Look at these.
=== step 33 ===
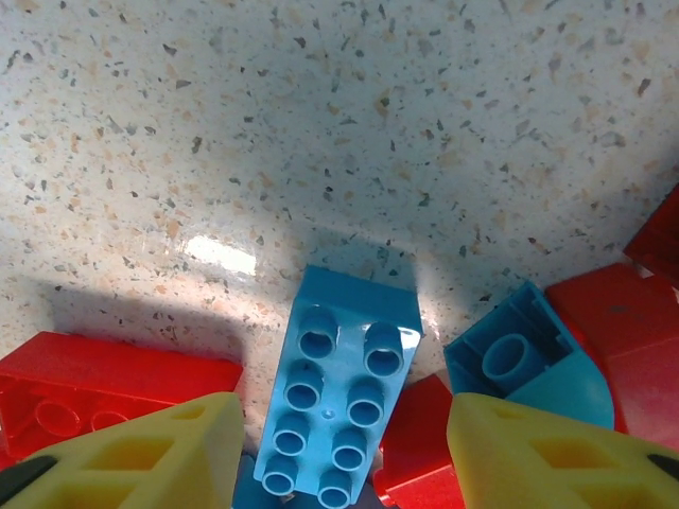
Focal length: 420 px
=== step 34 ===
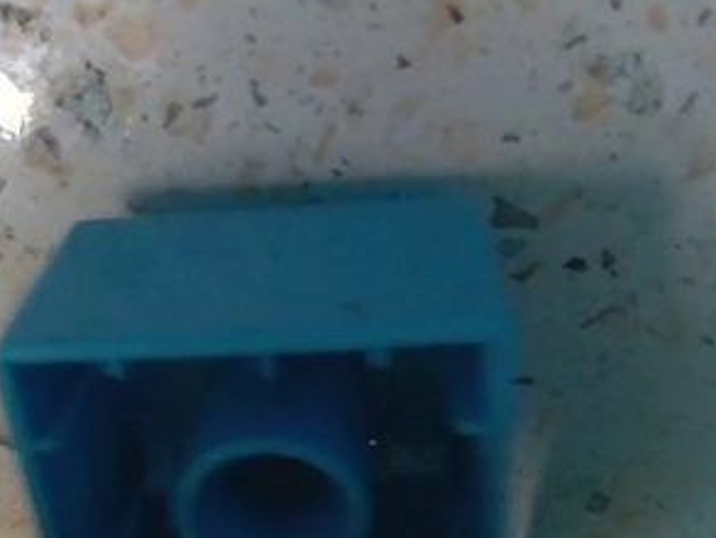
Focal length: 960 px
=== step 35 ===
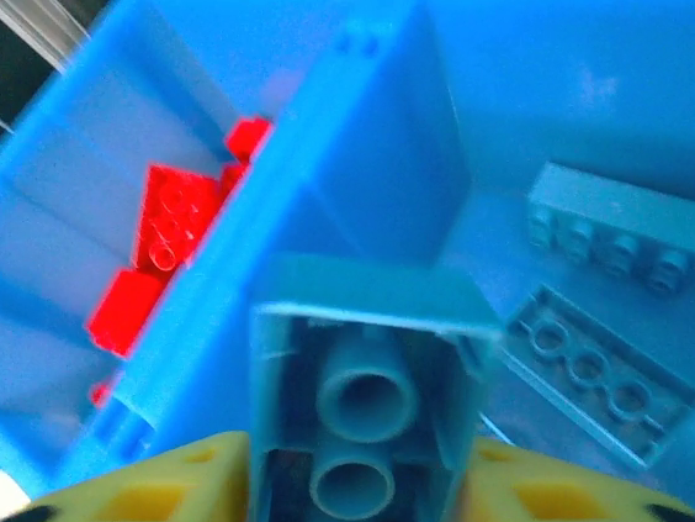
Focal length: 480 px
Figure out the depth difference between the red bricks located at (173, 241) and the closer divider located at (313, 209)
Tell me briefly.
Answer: Estimated 113 millimeters.
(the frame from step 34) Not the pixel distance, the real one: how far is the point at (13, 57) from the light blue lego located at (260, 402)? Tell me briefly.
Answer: It comes to 33 millimeters.
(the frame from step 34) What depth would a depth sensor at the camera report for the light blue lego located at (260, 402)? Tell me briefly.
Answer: Around 63 millimeters.
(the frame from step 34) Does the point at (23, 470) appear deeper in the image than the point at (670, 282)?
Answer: nope
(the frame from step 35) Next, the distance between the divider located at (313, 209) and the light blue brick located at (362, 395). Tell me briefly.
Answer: Close to 76 millimeters.
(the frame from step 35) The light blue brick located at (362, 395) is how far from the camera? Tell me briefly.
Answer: About 76 millimeters from the camera.
